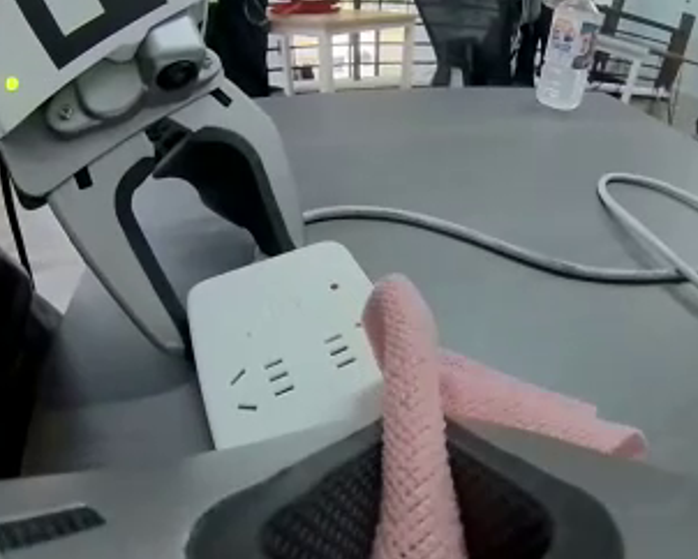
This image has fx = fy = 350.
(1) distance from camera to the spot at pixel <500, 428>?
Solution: 0.094 m.
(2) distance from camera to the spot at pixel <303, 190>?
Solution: 0.289 m.
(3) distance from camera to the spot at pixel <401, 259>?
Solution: 0.222 m.
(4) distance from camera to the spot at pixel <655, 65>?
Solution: 2.762 m.
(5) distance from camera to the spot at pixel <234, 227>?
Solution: 0.257 m.
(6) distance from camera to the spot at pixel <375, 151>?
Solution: 0.340 m.
